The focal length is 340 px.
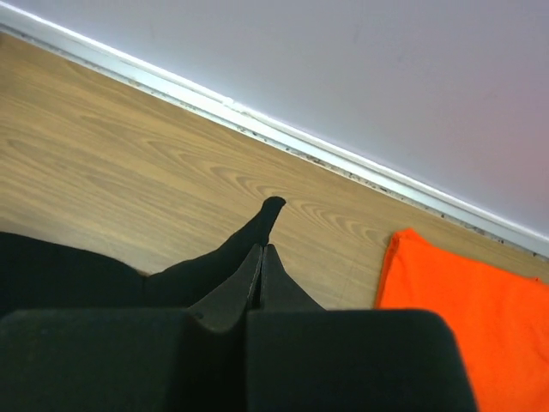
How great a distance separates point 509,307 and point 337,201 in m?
0.240

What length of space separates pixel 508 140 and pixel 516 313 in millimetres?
208

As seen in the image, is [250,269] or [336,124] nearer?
[250,269]

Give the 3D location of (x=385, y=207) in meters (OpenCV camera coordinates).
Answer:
(0.144, -0.002, 0.446)

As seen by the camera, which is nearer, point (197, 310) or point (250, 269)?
point (197, 310)

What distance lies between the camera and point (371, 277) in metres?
0.415

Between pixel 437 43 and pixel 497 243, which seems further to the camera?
pixel 497 243

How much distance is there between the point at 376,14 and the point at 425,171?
0.758 ft

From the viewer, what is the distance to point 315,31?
0.321 m

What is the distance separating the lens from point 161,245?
0.404 metres

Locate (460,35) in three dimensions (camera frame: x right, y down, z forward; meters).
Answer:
(0.147, -0.138, 0.268)

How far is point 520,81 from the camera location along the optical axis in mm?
281

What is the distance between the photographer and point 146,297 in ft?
1.225

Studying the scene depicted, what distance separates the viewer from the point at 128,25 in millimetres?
428

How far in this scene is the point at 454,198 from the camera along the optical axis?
462 millimetres

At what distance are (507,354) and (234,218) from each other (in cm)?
35.4

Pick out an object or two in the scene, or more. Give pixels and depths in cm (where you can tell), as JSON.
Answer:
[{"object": "black t-shirt", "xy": [257, 225]}, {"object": "orange t-shirt", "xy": [463, 292], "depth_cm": 40.0}]

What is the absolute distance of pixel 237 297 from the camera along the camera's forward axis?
0.089 meters
